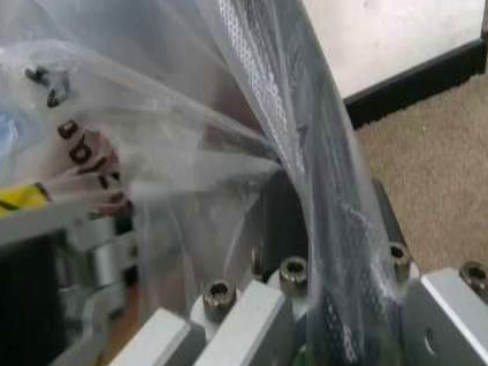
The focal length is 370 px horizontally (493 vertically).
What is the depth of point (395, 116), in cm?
59.1
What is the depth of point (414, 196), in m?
0.51
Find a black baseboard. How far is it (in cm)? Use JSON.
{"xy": [444, 73], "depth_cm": 58.3}
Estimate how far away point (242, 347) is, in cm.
6.9
